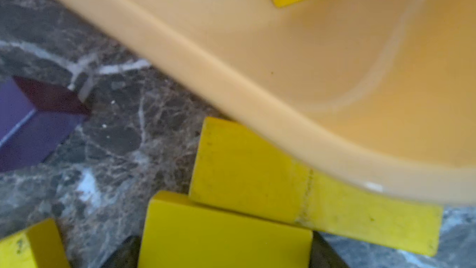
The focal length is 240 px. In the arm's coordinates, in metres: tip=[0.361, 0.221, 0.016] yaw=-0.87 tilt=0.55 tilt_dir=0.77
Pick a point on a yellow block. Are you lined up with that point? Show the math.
Yellow block: at (221, 255)
Spot straight below the gripper: (223, 244)
Error right in the picture: about 0.000 m
Error up in the picture: about 0.001 m
Picture right, in the arm's axes = (cos(yaw), sin(yaw)) = (cos(-0.87), sin(-0.87)) = (0.645, -0.764)
Picture up, in the arm's axes = (-sin(yaw), cos(yaw)) = (0.764, 0.645)
Move = error right * picture right + error up * picture up = 0.000 * (0.645, -0.764) + 0.001 * (0.764, 0.645) = (0.001, 0.001) m
Goal = tip + move = (0.361, 0.221) + (0.001, 0.001) = (0.362, 0.222) m
Length of the move = sqrt(0.001^2 + 0.001^2) = 0.001 m
Lined up (within 0.02 m)? 0.001 < 0.02, so yes
